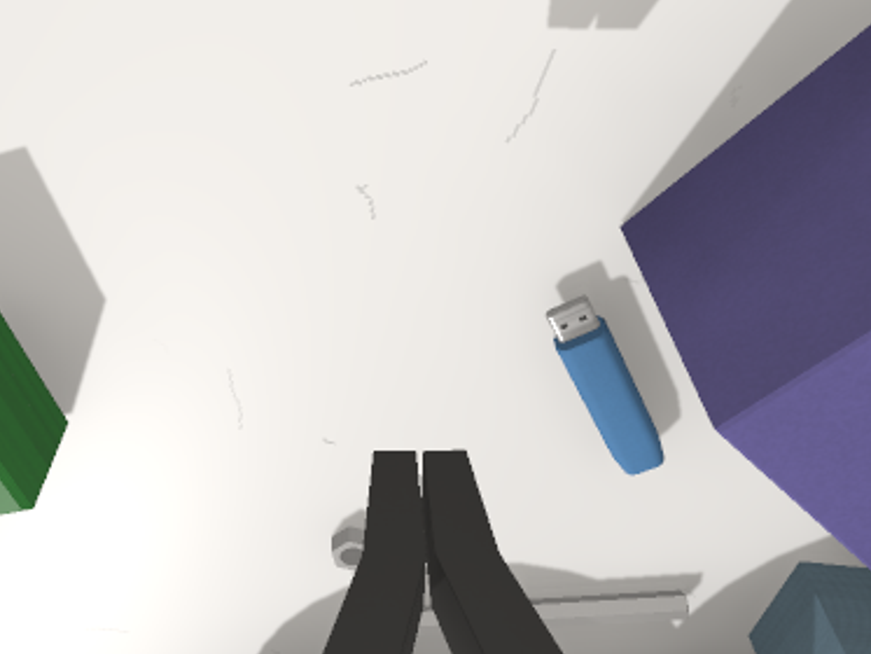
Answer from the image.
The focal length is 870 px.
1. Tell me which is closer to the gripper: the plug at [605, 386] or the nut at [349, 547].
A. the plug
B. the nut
A.
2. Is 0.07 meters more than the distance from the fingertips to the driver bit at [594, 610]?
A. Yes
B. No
B.
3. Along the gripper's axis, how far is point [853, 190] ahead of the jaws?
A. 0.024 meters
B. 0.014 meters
B.
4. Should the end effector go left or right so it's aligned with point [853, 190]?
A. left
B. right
B.
